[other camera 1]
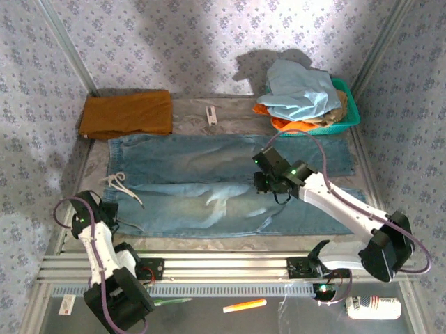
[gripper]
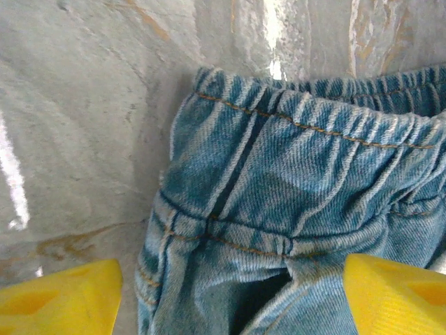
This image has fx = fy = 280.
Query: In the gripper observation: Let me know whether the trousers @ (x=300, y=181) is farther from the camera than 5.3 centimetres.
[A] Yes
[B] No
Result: A
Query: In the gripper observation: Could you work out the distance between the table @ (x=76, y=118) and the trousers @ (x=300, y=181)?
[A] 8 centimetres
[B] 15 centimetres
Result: A
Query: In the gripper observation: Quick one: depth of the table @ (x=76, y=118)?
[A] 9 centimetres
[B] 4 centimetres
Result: A
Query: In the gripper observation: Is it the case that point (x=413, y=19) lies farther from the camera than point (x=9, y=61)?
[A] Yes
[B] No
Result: A
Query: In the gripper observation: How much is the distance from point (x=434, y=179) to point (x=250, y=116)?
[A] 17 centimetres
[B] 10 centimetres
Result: B
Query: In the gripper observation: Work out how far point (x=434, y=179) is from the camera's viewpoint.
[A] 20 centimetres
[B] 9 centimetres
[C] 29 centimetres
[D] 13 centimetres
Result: D
